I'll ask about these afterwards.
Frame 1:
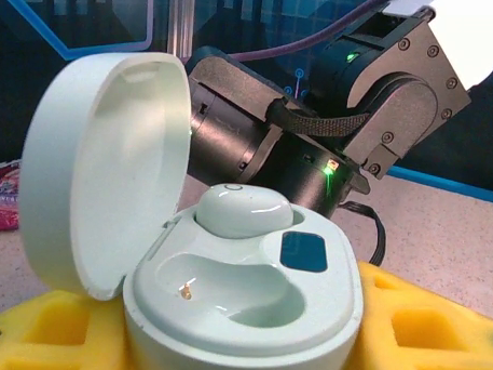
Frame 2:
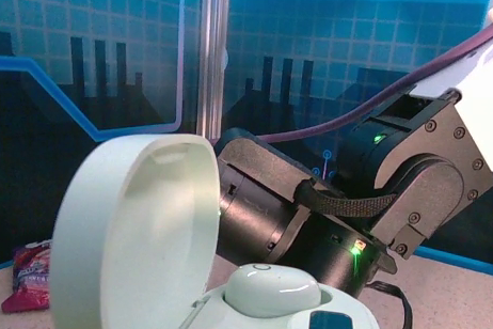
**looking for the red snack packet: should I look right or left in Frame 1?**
left

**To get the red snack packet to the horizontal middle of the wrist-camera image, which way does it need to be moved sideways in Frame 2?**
right

